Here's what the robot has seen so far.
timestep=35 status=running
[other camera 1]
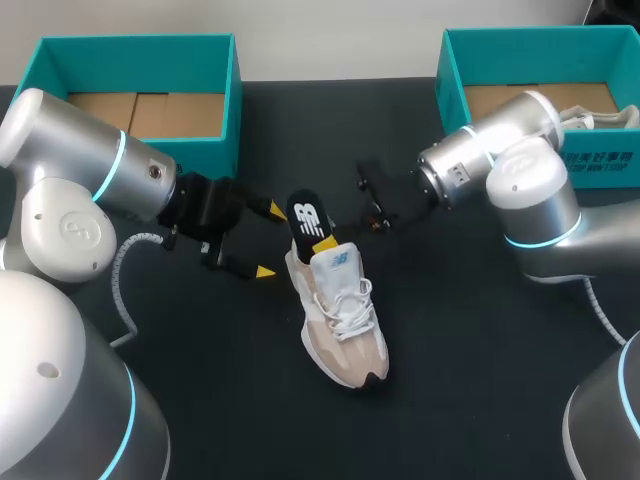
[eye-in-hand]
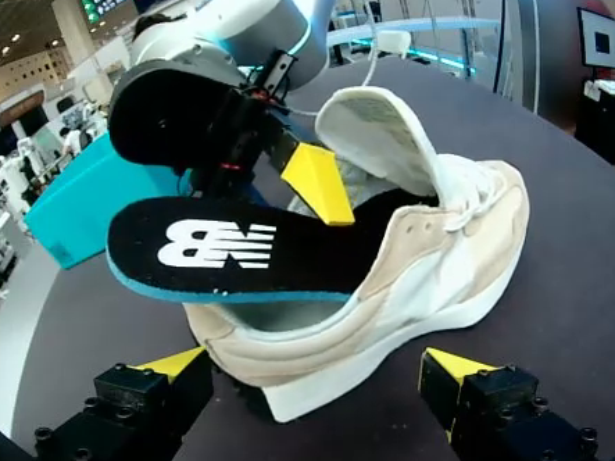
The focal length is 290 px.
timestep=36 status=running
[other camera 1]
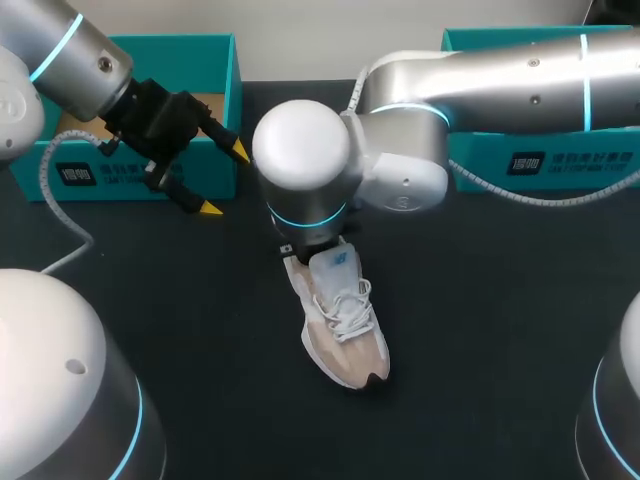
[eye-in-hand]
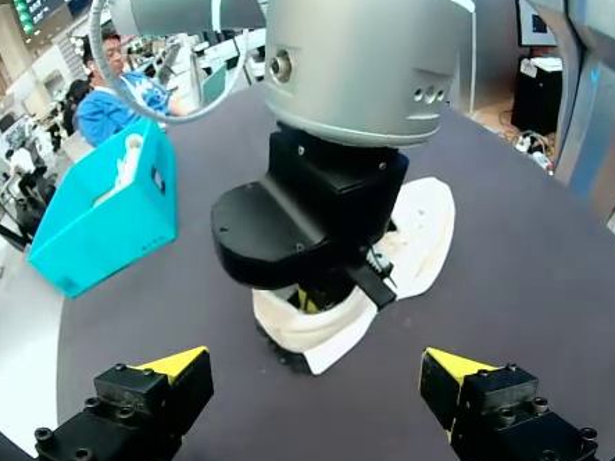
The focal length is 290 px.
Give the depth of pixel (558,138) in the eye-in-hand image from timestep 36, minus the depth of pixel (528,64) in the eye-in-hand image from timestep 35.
-587 millimetres
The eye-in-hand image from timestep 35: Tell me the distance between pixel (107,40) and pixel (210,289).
8119 millimetres
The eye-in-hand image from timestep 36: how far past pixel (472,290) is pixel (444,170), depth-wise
144 millimetres
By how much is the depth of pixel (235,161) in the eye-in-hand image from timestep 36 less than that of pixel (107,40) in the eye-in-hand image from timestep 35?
4105 millimetres
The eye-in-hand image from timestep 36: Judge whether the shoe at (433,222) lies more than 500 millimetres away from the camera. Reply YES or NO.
NO
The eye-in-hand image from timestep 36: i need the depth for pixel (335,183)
140 millimetres
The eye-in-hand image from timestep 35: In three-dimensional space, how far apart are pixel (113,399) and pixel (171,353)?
214 millimetres
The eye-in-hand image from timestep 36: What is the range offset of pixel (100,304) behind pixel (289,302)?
132 millimetres
